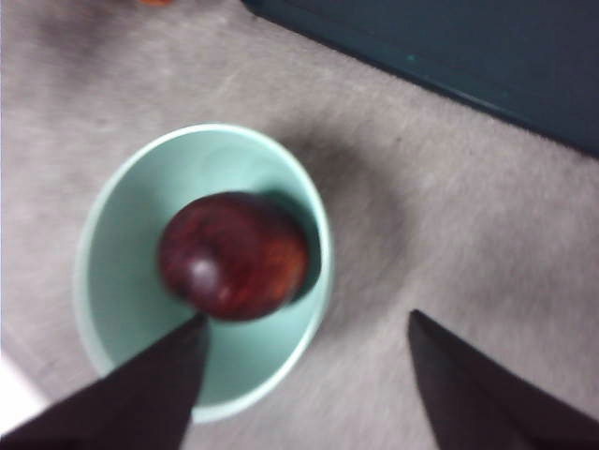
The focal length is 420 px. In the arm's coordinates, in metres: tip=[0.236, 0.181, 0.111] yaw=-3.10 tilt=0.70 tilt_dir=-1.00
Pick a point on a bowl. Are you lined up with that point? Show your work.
Bowl: pixel (118, 216)
Going straight down, the gripper lands at: (377, 323)
Gap right in the picture ≈ -0.103 m
Gap up in the picture ≈ 0.045 m
Picture right, in the arm's axes = (cos(yaw), sin(yaw)) = (cos(-3.10), sin(-3.10)) = (-0.999, -0.042)
Picture up, in the arm's axes = (-sin(yaw), cos(yaw)) = (0.042, -0.999)
Move = gap right × picture right + gap up × picture up = -0.103 × (-0.999, -0.042) + 0.045 × (0.042, -0.999) = (0.105, -0.041) m
Target = tip + move = (0.236, 0.181) + (0.105, -0.041) = (0.341, 0.140) m
Distance to move = √(0.105² + (-0.041)²) = 0.113 m
Lined up (within 0.02 m)? 0.113 ≥ 0.02, so no
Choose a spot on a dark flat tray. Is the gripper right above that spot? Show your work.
Dark flat tray: pixel (467, 48)
Going straight down, the gripper lands at: (377, 323)
Gap right in the picture ≈ 0.048 m
Gap up in the picture ≈ 0.128 m
Picture right, in the arm's axes = (cos(yaw), sin(yaw)) = (cos(-3.10), sin(-3.10)) = (-0.999, -0.042)
Picture up, in the arm's axes = (-sin(yaw), cos(yaw)) = (0.042, -0.999)
Move = gap right × picture right + gap up × picture up = 0.048 × (-0.999, -0.042) + 0.128 × (0.042, -0.999) = (-0.043, -0.130) m
Target = tip + move = (0.236, 0.181) + (-0.043, -0.130) = (0.193, 0.051) m
Distance to move = √((-0.043)² + (-0.130)²) = 0.137 m
Lined up (within 0.02 m)? 0.137 ≥ 0.02, so no
